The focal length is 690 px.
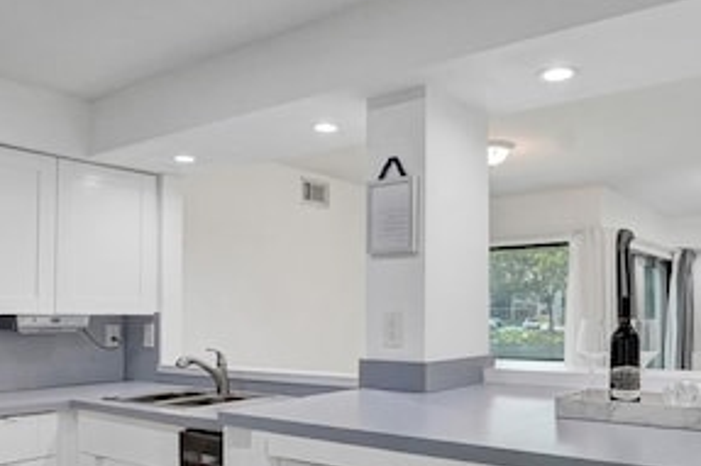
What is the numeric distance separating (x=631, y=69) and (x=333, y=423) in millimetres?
1446

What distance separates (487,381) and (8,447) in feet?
6.57

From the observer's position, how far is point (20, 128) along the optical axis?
3.35 meters

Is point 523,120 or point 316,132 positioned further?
point 523,120

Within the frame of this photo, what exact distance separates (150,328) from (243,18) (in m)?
1.95

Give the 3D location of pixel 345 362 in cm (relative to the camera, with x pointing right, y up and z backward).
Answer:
(-3, -106, -548)

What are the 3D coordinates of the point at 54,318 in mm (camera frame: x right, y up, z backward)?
(-1425, -437, -3455)

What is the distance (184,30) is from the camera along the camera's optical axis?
274 cm

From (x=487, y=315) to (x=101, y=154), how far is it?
2081 mm

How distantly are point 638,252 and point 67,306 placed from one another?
471 cm

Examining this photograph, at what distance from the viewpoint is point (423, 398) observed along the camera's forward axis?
2170mm

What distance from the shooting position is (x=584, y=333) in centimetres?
216

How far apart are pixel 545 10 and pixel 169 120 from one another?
5.83 feet

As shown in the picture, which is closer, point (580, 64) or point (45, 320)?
point (580, 64)

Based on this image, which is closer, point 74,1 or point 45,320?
point 74,1

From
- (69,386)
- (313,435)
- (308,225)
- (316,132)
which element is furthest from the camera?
(308,225)

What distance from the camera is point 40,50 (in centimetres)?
298

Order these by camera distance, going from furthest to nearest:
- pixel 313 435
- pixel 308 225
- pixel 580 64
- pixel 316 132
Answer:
pixel 308 225
pixel 316 132
pixel 580 64
pixel 313 435

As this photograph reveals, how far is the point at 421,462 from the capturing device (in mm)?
1422

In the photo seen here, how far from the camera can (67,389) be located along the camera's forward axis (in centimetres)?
361

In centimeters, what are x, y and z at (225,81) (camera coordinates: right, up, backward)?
(-49, 59, -292)

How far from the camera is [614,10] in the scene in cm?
185

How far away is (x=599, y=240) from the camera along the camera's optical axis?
5324 mm
